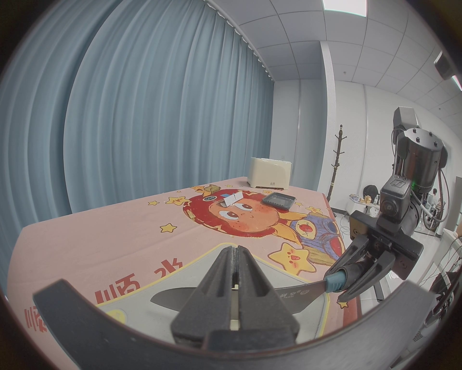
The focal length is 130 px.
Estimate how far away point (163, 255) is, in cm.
17.5
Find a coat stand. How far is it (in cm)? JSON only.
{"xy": [337, 163], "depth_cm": 196.6}
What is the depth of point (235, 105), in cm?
147.8
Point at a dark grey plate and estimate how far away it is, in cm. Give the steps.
Location: (279, 199)
Opposite edges: (265, 196), (293, 204)
Span in pixels = sqrt((293 - 265)^2 + (204 - 196)^2) = 29 px
Actual span ≈ 11.1 cm
Distance = focal length * actual span / span in pixels = 130 * 11.1 / 29 = 49.8 cm
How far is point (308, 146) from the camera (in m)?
2.31
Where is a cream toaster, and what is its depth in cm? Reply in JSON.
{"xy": [270, 174], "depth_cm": 64.9}
